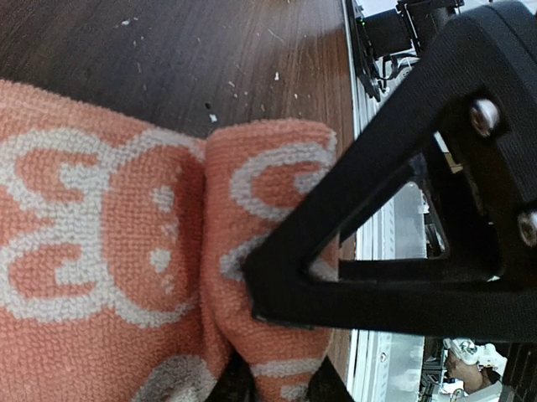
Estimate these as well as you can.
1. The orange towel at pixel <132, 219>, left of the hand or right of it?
Pretty sure it's left.
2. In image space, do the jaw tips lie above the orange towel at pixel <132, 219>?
No.
